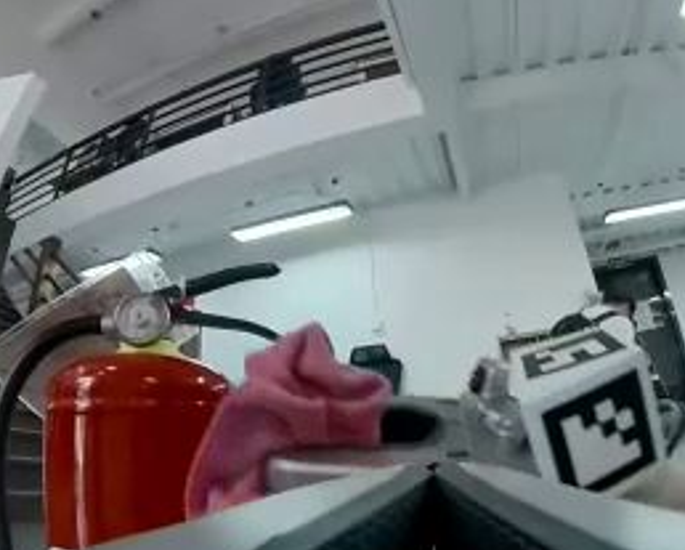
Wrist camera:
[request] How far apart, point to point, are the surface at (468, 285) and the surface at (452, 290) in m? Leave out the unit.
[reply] 0.15
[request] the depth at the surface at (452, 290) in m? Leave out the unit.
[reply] 3.37
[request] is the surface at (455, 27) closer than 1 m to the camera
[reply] no
